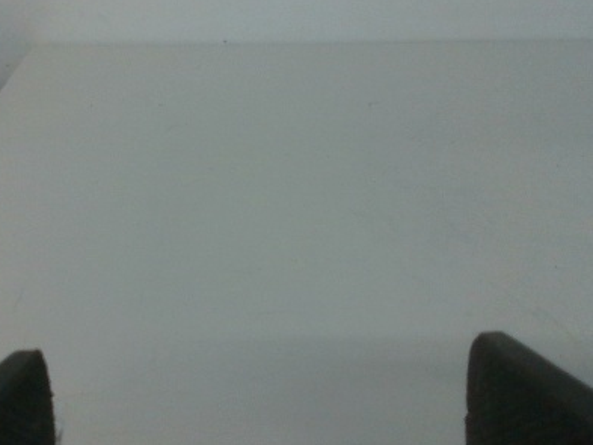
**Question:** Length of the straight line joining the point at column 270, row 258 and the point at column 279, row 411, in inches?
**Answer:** 4.0 in

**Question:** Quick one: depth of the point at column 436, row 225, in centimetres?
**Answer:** 39.0 cm

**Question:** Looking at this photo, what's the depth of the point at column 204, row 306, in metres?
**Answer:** 0.328 m

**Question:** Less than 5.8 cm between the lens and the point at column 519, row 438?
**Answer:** nope

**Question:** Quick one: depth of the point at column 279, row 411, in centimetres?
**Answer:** 27.8 cm

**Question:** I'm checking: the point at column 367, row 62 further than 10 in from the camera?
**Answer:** yep

